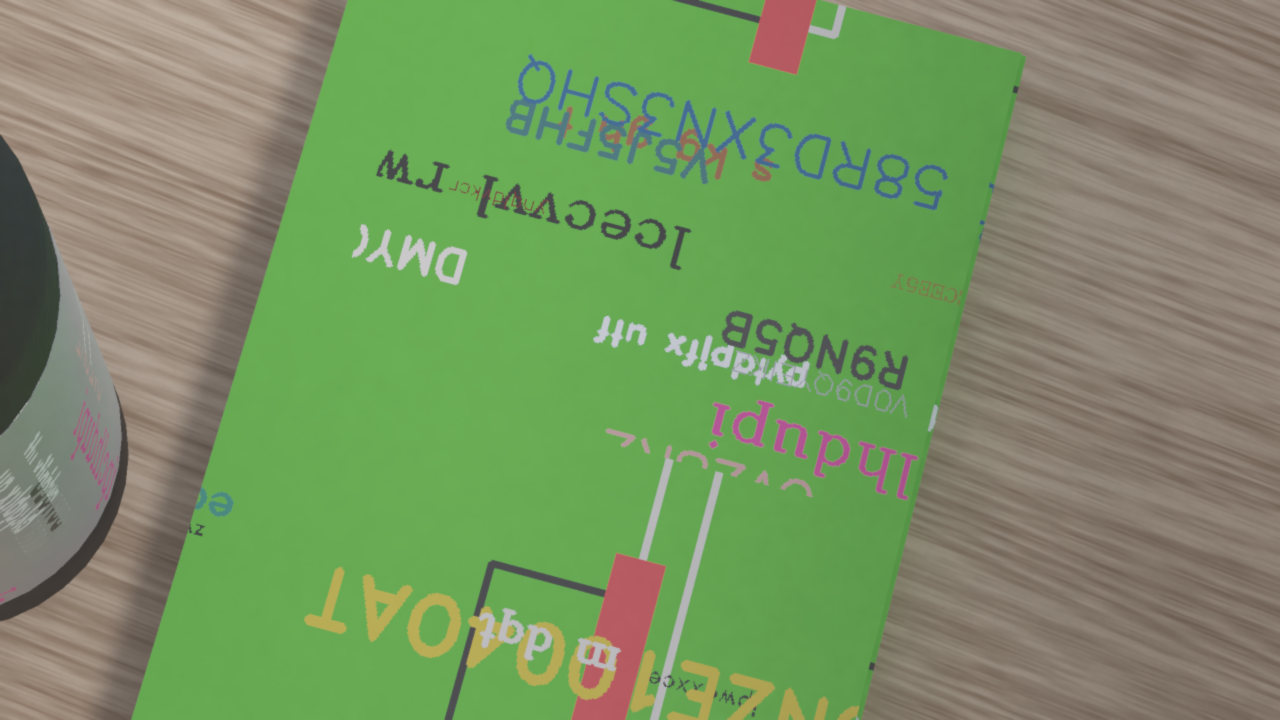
### How far away from the viewer does point column 1269, row 442 sit? Answer in a sentence.
The depth at point column 1269, row 442 is 0.670 m.

### Is point column 170, row 150 more distant from the camera than 0.31 m? (Y/N)
Y

### Any idea how far point column 1269, row 442 is from point column 812, row 68? Answer in a sentence.
A straight line from point column 1269, row 442 to point column 812, row 68 would be 0.110 m long.

